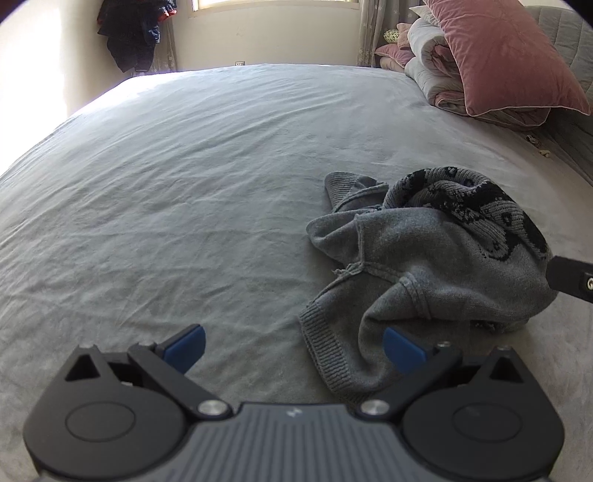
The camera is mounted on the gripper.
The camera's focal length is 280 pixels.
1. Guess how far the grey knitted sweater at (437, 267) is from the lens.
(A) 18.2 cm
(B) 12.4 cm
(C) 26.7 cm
(A)
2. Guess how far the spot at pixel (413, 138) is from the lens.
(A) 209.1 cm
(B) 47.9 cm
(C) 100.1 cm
(B)
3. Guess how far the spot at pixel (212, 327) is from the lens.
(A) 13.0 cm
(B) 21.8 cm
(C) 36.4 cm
(B)
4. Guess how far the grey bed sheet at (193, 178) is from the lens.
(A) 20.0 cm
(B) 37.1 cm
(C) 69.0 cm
(B)
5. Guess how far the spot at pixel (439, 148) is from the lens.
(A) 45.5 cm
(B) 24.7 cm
(A)
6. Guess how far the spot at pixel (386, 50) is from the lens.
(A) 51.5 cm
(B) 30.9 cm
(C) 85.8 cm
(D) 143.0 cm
(D)
